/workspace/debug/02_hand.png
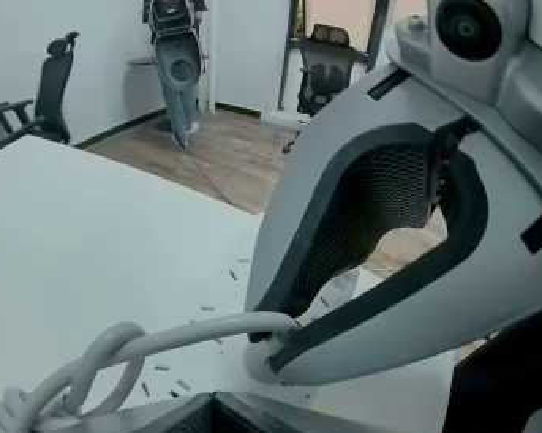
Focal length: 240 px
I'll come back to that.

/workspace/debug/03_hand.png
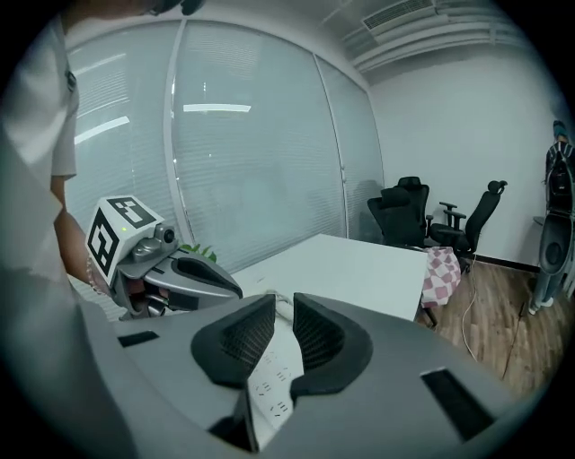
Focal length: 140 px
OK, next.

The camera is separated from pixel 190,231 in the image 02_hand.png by 0.7 ft.
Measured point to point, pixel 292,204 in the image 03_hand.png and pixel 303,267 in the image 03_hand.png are 1.3 ft apart.
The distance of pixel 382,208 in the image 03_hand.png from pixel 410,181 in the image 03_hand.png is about 3.3 ft.
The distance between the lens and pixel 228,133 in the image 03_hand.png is 1.8 ft.
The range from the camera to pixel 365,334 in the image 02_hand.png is 0.2 ft.
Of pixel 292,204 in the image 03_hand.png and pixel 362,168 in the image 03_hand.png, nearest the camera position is pixel 292,204 in the image 03_hand.png.
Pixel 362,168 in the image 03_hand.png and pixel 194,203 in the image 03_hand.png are 4.9 ft apart.
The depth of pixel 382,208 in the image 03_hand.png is 3.7 ft.
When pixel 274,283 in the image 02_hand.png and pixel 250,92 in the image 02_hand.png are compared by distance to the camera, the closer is pixel 274,283 in the image 02_hand.png.
